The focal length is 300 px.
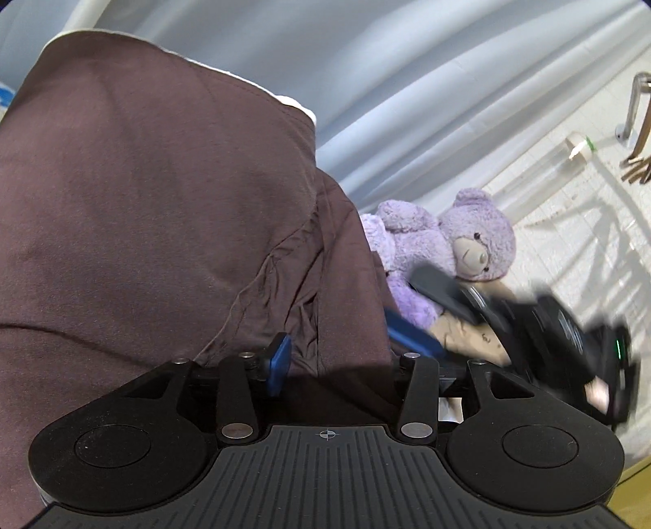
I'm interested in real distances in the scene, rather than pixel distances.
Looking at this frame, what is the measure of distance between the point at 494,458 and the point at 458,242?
57.4 centimetres

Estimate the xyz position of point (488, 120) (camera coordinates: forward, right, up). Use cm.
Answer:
(54.1, 35.7, 34.2)

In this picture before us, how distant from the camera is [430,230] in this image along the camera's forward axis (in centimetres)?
60.2

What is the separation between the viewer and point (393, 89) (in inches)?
17.70

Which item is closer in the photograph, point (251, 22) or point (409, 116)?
point (251, 22)

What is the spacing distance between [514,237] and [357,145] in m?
0.375

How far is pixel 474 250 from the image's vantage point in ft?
1.784

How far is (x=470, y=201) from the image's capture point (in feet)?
1.828

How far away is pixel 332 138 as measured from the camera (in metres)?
0.522

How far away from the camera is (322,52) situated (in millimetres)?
358

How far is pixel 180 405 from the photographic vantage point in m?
0.069

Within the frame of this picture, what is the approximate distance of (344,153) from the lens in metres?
0.552

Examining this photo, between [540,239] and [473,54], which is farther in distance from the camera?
[540,239]

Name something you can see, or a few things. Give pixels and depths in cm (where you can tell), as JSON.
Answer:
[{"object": "purple teddy bear", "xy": [447, 243], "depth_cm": 58.8}, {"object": "large dark brown garment", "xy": [154, 212]}]

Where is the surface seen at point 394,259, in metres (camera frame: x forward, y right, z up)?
(0.621, 0.137, 0.029)

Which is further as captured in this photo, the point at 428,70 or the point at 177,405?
the point at 428,70

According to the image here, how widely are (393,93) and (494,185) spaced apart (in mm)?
413

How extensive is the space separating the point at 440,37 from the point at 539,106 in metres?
0.392
